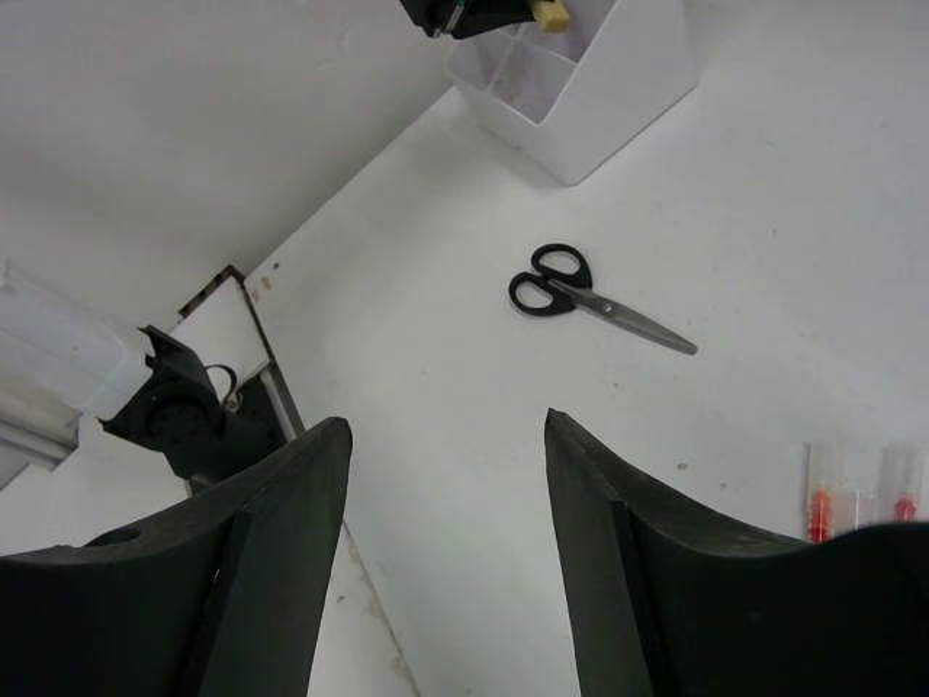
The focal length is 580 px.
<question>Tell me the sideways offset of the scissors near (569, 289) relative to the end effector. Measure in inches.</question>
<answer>Roughly 3.3 in to the right for the scissors near (569, 289).</answer>
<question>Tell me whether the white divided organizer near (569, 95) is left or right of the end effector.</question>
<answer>Confirmed: right.</answer>
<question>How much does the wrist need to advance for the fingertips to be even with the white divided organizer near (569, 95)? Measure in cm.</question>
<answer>About 34.6 cm, forward only.</answer>
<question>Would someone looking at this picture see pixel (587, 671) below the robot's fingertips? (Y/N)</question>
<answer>Y.</answer>
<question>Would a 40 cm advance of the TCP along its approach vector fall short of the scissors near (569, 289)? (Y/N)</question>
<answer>N.</answer>
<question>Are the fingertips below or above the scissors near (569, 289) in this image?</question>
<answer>In the image, the fingertips are below the scissors near (569, 289).</answer>
